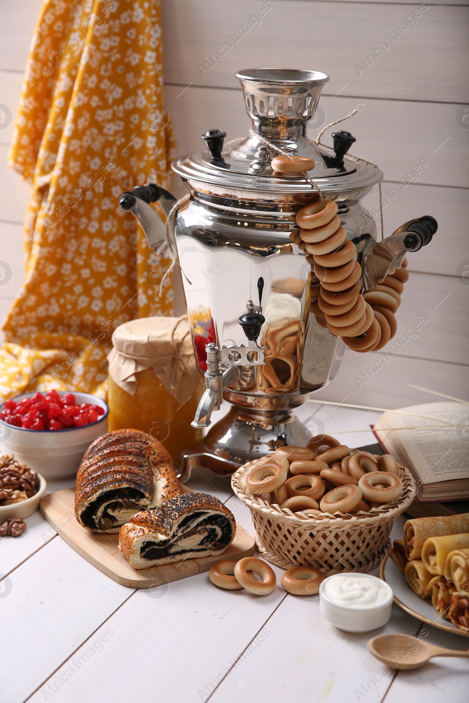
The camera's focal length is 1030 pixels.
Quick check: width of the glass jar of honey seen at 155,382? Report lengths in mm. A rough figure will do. 115 mm
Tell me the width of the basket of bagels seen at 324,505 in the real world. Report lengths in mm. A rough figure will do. 178 mm
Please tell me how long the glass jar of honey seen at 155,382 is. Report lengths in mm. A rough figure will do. 186 mm
